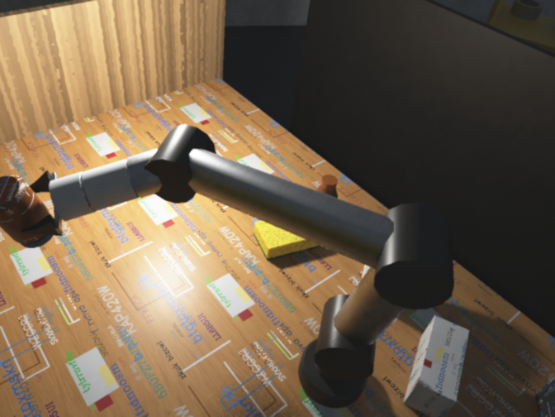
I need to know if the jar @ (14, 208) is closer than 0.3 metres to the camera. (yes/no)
No

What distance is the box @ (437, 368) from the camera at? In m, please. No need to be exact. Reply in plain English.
0.69 metres from the camera.

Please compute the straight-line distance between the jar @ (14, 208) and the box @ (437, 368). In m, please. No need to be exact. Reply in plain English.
~0.63 metres

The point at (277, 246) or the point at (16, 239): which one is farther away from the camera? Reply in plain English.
The point at (277, 246) is the more distant one.

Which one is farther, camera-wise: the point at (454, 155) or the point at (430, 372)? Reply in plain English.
The farther one is the point at (454, 155).

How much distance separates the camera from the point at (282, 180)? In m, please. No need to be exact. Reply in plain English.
Roughly 0.58 metres.

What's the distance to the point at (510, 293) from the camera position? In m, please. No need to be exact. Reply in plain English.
Close to 1.30 metres.

